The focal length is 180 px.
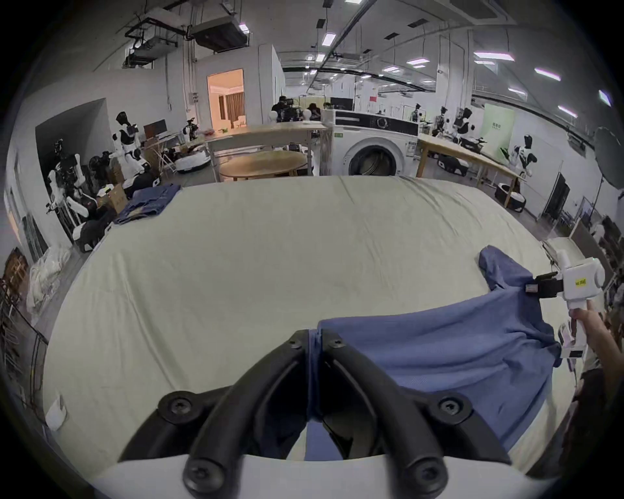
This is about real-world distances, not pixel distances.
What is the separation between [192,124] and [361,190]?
136.24 inches

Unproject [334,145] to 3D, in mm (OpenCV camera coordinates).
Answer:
(137, -636, 1005)

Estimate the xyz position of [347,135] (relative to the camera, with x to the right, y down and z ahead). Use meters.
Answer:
(0.211, -0.684, 0.962)

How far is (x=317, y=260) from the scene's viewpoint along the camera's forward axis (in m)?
0.371

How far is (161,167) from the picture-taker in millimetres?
2889

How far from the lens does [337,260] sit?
1.224ft

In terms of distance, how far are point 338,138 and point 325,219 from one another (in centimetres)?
77.6

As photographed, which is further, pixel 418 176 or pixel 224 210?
pixel 418 176

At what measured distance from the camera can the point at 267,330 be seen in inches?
10.22

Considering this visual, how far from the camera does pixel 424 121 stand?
4.490 m

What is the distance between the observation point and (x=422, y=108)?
4298 millimetres

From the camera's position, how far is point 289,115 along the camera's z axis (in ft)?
6.322

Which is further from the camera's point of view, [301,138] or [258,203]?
[301,138]

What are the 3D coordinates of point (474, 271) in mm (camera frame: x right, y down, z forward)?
(398, 53, 338)

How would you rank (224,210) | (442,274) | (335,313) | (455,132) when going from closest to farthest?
(335,313) < (442,274) < (224,210) < (455,132)

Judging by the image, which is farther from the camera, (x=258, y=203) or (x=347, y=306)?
(x=258, y=203)

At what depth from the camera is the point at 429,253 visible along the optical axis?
15.23 inches

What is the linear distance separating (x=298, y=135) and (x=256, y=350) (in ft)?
4.043

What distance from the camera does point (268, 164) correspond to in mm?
1330

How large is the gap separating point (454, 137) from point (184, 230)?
4904mm

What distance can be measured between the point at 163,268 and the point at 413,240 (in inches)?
23.81

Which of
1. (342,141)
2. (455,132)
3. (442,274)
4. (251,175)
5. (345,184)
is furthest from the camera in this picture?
(455,132)

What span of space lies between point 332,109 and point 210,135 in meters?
0.921
